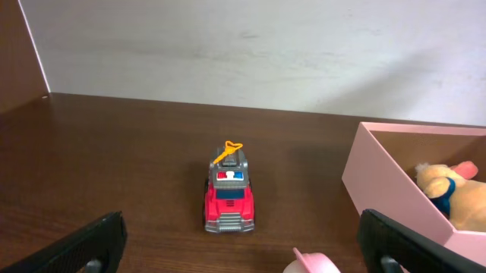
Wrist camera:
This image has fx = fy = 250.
The gripper's remaining advance to be level with the pink plush seen at <466, 169> is 21.8 centimetres.
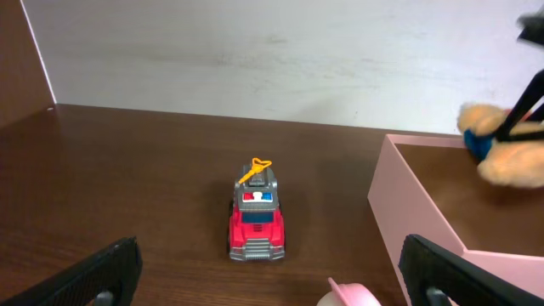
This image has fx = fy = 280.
The gripper's remaining advance to be level with the toy truck seen at <256, 240> is 14.0 centimetres.
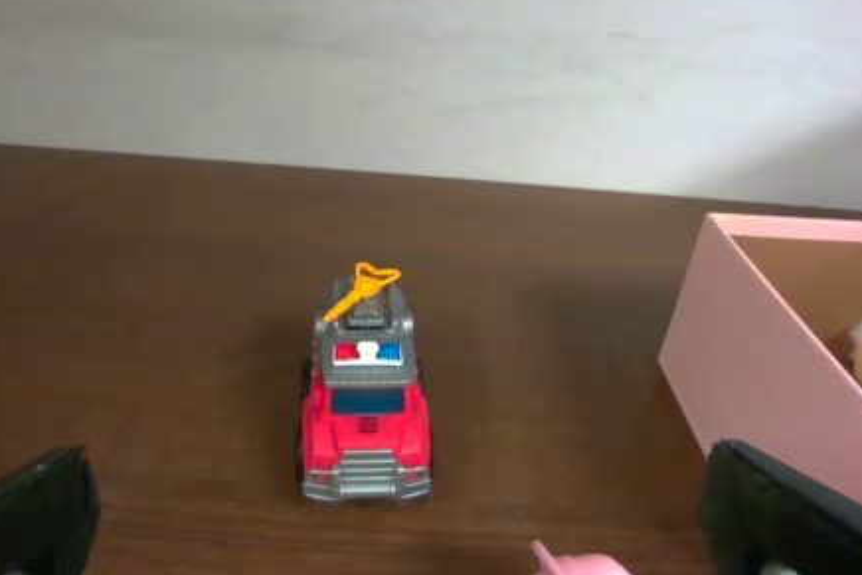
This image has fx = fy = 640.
The gripper's remaining advance to be level with the toy truck seen at <364, 457> is 13.9 centimetres.
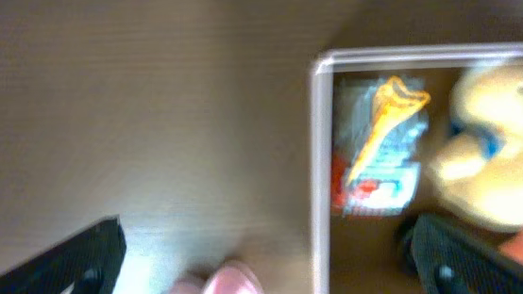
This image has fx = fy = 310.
The gripper's remaining advance to be level with the yellow duck plush seen at <499, 168> is 9.4 centimetres.
